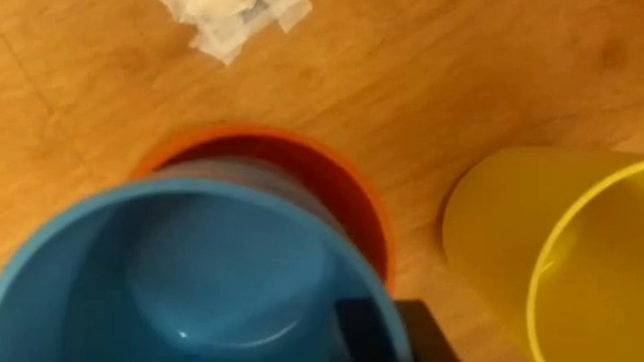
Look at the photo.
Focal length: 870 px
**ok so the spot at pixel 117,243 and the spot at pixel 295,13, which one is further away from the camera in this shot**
The spot at pixel 295,13.

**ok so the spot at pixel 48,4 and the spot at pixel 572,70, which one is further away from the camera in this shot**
The spot at pixel 572,70.

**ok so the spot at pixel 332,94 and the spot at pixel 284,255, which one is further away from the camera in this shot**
The spot at pixel 332,94.

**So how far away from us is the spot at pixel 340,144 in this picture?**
Approximately 12.4 inches.

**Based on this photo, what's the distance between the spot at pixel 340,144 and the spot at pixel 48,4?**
Approximately 4.4 inches.

